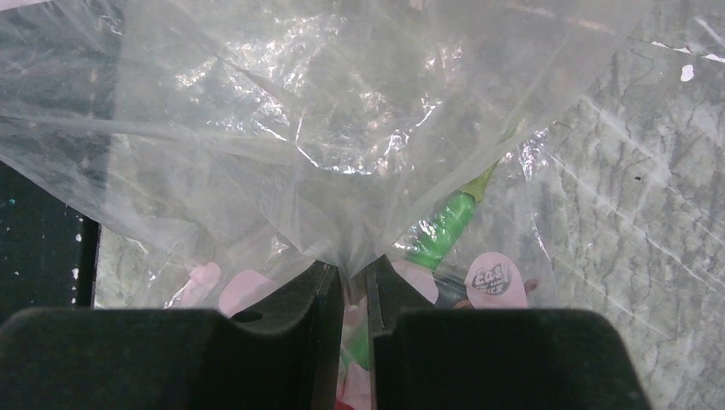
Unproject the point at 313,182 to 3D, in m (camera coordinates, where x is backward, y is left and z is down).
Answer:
(-0.181, 0.027, -0.010)

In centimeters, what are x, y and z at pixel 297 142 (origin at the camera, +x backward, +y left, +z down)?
(-17.7, 3.4, -2.9)

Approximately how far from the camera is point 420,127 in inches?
6.84

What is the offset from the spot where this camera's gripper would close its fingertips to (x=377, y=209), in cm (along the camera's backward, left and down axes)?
(-3.3, -1.0, -1.5)

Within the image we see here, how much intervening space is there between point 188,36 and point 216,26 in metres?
0.014

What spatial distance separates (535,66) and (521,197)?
6.1 centimetres

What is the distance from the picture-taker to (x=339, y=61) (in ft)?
0.556

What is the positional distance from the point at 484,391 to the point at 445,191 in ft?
0.504

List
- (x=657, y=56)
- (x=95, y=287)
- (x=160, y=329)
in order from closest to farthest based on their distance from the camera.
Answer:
(x=160, y=329), (x=657, y=56), (x=95, y=287)

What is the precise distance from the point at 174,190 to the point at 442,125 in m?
0.135

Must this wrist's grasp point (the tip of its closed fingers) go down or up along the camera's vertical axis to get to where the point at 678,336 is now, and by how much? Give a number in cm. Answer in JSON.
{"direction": "down", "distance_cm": 5.1}

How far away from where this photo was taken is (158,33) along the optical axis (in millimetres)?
170

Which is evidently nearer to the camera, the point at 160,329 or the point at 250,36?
the point at 160,329

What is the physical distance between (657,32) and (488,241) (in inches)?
4.65

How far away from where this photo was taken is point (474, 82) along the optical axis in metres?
0.169

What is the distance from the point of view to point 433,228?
182mm

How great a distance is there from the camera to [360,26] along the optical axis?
16.6 centimetres

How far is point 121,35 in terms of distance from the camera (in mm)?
171

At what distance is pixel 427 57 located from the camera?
0.168m

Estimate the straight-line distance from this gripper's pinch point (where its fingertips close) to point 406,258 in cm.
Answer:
4.5

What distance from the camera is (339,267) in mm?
118

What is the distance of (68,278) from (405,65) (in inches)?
8.13

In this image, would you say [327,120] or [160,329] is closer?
[160,329]

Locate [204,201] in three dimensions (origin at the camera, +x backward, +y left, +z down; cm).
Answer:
(-18.5, 8.2, -0.1)

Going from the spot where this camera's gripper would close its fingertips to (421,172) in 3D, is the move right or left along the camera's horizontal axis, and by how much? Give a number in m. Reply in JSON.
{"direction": "right", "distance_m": 0.031}

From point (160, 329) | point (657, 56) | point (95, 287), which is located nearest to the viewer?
point (160, 329)

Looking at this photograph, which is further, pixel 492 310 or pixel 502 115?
pixel 502 115
